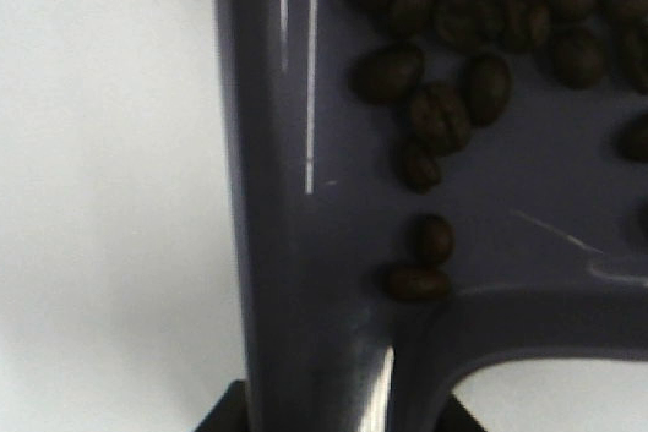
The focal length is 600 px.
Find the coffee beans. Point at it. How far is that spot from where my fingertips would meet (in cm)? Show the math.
Where the fingertips would meet: at (335, 425), depth: about 12.1 cm
Coffee beans: at (485, 80), depth: about 10.6 cm
Ahead = object depth - fingertip depth = 10.6 - 12.1 = -1.5 cm
Right of the fingertips: about 2.6 cm
Down from the fingertips: about -6.4 cm
Total distance = sqrt(ahead^2 + right^2 + down^2) = sqrt((-1.5)^2 + 2.6^2 + (-6.4)^2) = 7.1 cm
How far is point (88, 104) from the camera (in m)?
0.107
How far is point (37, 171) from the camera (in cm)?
11.4
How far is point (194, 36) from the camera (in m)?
0.102
